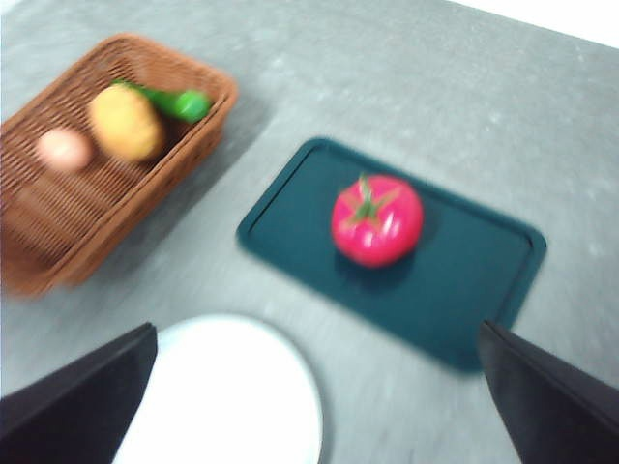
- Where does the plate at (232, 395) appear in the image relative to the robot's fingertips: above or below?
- The plate at (232, 395) appears below the robot's fingertips in the image.
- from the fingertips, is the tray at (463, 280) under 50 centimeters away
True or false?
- true
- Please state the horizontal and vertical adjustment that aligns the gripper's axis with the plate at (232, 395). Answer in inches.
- You'd move 2.8 inches to the left and 7.5 inches down.
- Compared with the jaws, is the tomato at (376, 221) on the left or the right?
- Easy: right.
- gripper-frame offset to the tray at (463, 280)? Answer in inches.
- In the end effector's own frame, reaching the tray at (463, 280) takes a move of 5.2 inches to the right, 4.5 inches down and 9.8 inches forward.
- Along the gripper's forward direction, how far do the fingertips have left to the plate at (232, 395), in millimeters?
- 188 millimeters or so.
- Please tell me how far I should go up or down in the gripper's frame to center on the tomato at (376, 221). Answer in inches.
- Shift 2.0 inches down.
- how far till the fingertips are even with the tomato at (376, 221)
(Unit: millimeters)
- About 233 millimeters.
